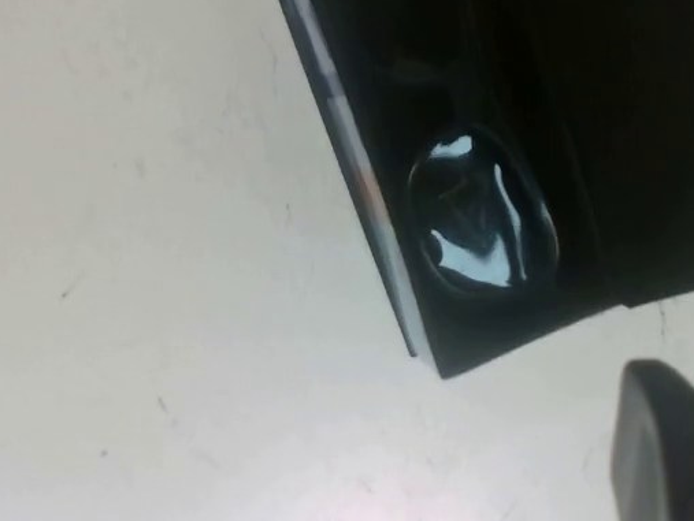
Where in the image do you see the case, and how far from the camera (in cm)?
(683, 95), 23.9 cm

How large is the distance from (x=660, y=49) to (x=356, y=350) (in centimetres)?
13.4

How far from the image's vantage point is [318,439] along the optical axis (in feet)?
0.932

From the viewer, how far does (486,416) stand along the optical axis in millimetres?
295

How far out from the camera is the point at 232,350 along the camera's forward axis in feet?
0.896

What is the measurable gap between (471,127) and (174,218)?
0.097m

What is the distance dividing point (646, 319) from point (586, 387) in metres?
0.034

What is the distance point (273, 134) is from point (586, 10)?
10.1cm

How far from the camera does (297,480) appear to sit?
0.285 metres

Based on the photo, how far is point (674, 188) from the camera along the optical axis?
0.247m

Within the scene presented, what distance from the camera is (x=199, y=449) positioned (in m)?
0.277

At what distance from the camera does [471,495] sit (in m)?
0.299

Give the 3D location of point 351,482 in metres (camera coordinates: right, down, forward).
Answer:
(0.001, 0.078, 0.289)

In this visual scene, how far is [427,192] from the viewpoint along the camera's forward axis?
0.801ft

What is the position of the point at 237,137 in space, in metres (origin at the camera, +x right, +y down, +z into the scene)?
(-0.035, -0.039, 0.262)
